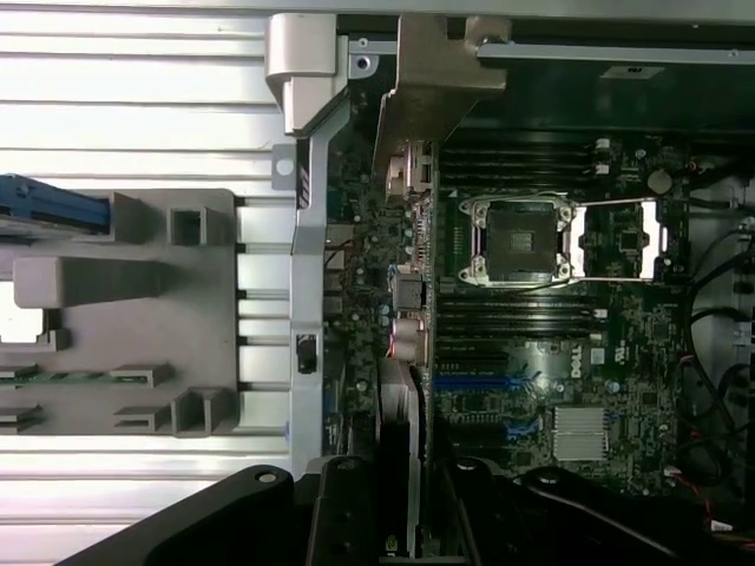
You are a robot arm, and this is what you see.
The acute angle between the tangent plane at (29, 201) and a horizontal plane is 86 degrees.
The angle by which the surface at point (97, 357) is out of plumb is 88 degrees.
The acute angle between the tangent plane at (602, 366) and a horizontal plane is 1 degree.
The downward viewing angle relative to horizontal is 88 degrees.
